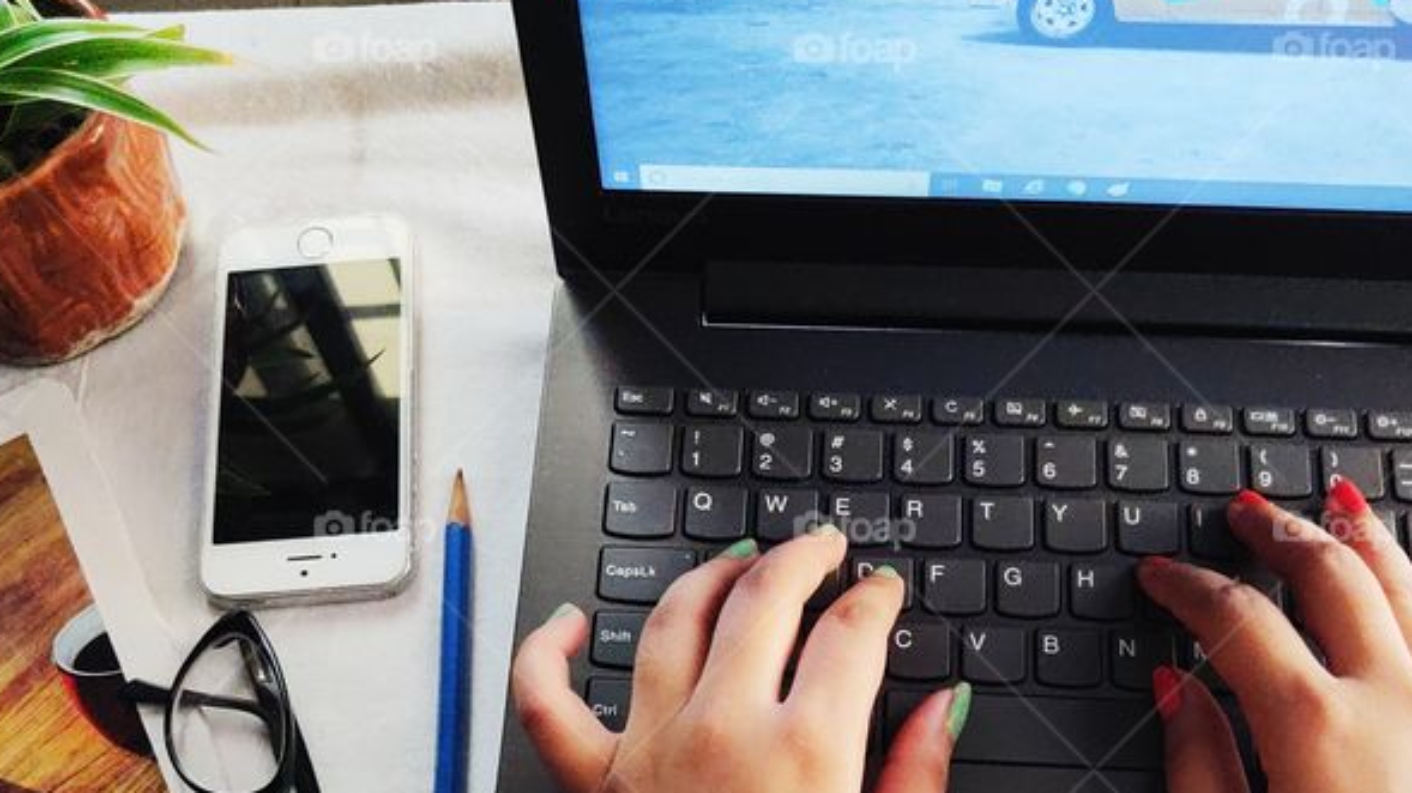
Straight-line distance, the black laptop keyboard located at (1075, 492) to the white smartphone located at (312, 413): 229 mm.
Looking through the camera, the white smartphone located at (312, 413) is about 567 mm away.
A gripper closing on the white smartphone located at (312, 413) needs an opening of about 61 mm.
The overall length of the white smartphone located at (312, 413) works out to 114 mm.
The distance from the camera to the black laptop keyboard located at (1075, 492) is 535 mm.
